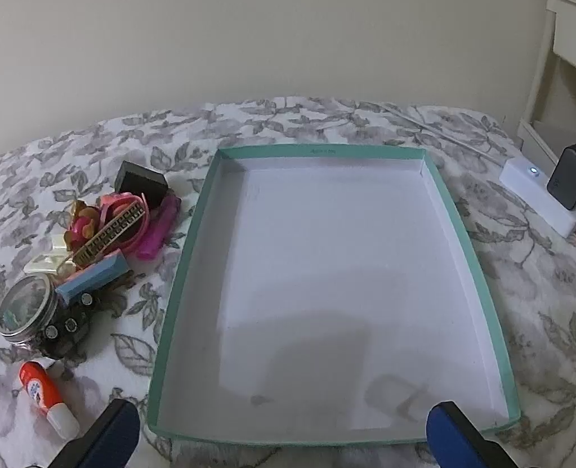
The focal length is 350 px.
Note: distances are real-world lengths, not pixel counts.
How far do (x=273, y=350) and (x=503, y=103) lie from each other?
598 millimetres

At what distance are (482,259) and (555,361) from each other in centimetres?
11.7

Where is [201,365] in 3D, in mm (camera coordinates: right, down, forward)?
(-61, 90, 225)

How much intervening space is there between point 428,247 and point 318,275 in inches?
4.18

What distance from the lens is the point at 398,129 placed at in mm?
459

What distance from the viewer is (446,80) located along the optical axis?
0.515 metres

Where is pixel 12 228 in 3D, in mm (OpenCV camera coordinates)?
(-377, -29, 370)

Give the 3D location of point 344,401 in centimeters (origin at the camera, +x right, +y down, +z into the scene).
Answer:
(3.7, 10.6, 20.2)

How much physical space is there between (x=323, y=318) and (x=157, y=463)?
0.156 metres

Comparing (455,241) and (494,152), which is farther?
(494,152)

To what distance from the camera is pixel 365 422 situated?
0.626 ft

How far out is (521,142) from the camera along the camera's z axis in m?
0.545

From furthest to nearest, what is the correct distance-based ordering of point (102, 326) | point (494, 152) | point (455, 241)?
point (494, 152)
point (455, 241)
point (102, 326)

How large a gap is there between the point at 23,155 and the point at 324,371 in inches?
27.24

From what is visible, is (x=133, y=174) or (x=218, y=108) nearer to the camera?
(x=133, y=174)

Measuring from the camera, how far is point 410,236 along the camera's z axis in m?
0.306

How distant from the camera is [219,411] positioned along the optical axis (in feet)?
0.656

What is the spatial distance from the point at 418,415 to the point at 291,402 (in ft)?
0.280

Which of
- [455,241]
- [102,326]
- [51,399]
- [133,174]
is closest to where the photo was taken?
[51,399]

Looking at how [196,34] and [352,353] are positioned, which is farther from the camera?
[196,34]

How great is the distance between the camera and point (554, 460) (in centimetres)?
15.2

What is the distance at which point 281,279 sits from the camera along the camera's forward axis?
0.905ft

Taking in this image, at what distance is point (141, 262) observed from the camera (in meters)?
0.302
